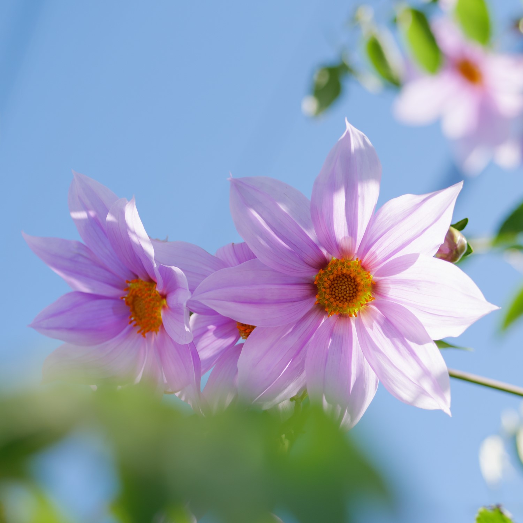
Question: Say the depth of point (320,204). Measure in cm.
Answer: approximately 40.3 cm

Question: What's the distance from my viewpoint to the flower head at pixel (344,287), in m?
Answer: approximately 0.432 m

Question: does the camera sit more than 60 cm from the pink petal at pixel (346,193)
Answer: no

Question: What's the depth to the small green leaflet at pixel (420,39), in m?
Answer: approximately 0.490 m

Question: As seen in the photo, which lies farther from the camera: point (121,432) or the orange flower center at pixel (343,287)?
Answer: the orange flower center at pixel (343,287)

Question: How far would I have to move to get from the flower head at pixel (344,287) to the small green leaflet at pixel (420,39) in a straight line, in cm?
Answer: approximately 17.4 cm

